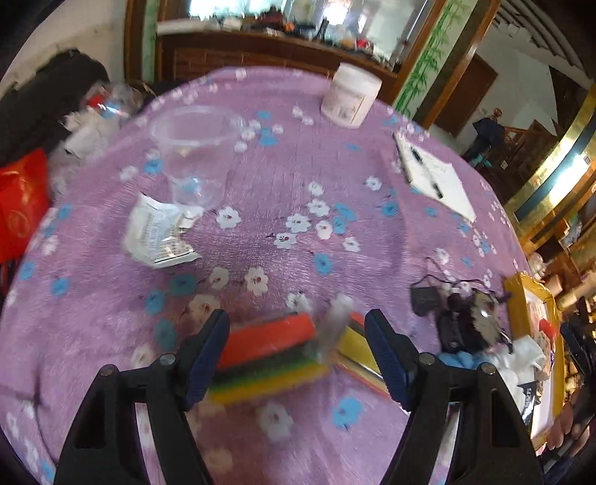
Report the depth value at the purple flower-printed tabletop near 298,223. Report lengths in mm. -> The depth is 213 mm.
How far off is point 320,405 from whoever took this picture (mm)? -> Around 136 mm.
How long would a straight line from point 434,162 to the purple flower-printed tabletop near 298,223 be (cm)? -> Around 40.7 cm, point to point.
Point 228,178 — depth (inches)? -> Roughly 8.9 in.
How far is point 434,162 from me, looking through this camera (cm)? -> Maybe 41.8 cm.
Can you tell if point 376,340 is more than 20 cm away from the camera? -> no
